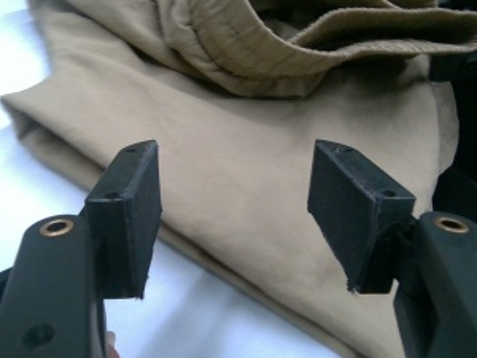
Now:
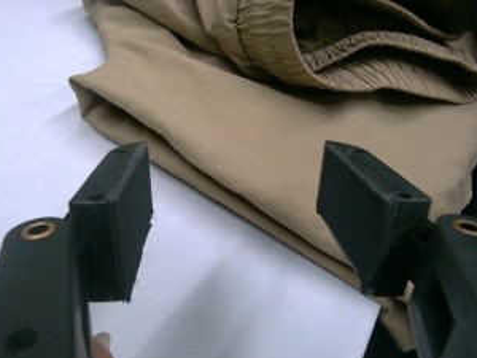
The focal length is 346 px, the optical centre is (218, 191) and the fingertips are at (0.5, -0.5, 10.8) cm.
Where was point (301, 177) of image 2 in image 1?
[261, 214]
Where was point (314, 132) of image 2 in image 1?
[277, 161]
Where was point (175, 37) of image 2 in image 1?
[131, 49]
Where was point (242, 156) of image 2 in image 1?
[199, 191]
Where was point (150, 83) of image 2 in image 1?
[97, 105]
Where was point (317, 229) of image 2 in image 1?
[275, 281]
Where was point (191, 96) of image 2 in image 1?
[144, 119]
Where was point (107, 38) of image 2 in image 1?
[52, 49]
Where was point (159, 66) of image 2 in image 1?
[110, 83]
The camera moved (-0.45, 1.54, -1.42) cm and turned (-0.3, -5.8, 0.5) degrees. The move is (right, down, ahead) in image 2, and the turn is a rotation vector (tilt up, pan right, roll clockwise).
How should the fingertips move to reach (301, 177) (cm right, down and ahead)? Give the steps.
In image 1: (261, 214)
Lens distortion: small
Without the rotation = (261, 214) rotated by (0.3, 5.8, -0.5) degrees = (297, 212)
Disparity in y = 212 − 177 = 35 px
Pixels from centre = 212 − 191 = 21 px
Depth = (focal length × move down − pixels from centre × move ahead) / disparity = (346 × 1.54 − 21 × (-1.42)) / 35 = (532.84 − (-29.82)) / 35 = 562.66 / 35 = 16.1 cm
Right of the camera = (x − centre x) × depth / focal length = (301 − 218) × 16.1 / 346 = 3.9 cm
Down from the camera = (y − centre y) × depth / focal length = (177 − 191) × 16.1 / 346 = -0.7 cm
Offset = (right, down, depth) − fingertips = (3.9, -0.7, 16.1) − (0.5, -0.5, 10.8) = (3.4, -0.2, 5.3) cm
Between the fingers? no
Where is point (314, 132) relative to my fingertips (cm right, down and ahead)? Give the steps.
In image 1: (277, 161)
Lens distortion: small
Without the rotation = (277, 161) rotated by (0.3, 5.8, -0.5) degrees = (314, 158)
Disparity in y = 158 − 132 = 26 px
Pixels from centre = 158 − 191 = -33 px
Depth = (focal length × move down − pixels from centre × move ahead) / disparity = (346 × 1.54 − (-33) × (-1.42)) / 26 = (532.84 − 46.86) / 26 = 485.98 / 26 = 18.7 cm
Right of the camera = (x − centre x) × depth / focal length = (314 − 218) × 18.7 / 346 = 5.2 cm
Down from the camera = (y − centre y) × depth / focal length = (132 − 191) × 18.7 / 346 = -3.2 cm
Offset = (right, down, depth) − fingertips = (5.2, -3.2, 18.7) − (0.5, -0.5, 10.8) = (4.7, -2.7, 7.9) cm
Between the fingers? no
